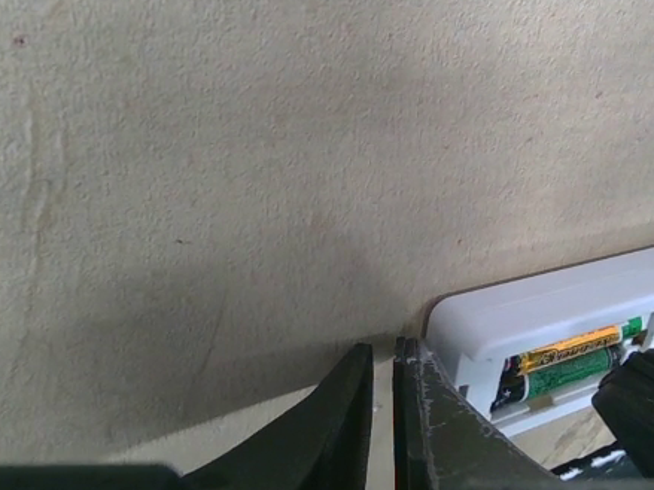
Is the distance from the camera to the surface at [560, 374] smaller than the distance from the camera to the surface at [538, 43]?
No
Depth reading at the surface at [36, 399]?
12.3 cm
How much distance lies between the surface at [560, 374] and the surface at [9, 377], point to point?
11.7 cm
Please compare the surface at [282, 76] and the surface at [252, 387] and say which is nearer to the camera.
The surface at [282, 76]
